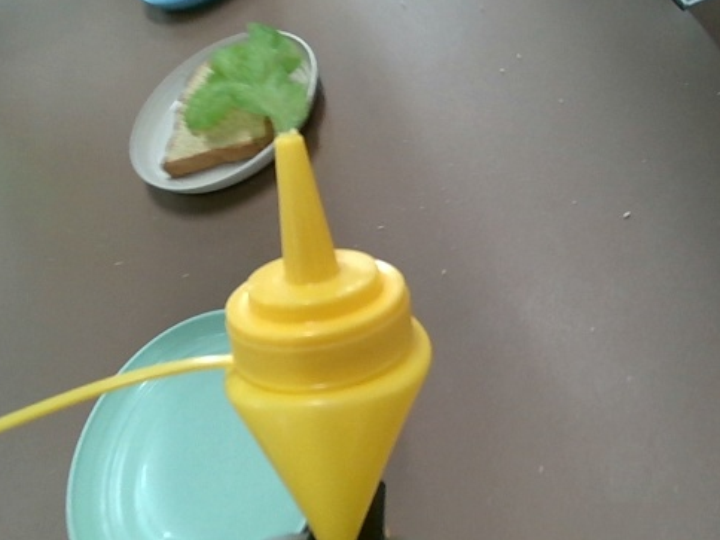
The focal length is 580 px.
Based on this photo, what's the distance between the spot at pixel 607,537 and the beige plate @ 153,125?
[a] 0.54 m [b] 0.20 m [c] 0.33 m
a
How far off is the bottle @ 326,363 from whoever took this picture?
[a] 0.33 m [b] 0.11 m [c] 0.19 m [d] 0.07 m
b
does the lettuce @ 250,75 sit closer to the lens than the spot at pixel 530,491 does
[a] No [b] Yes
a
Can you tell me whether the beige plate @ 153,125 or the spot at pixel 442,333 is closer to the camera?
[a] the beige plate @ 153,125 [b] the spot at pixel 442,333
b
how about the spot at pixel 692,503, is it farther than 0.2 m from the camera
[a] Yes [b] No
a
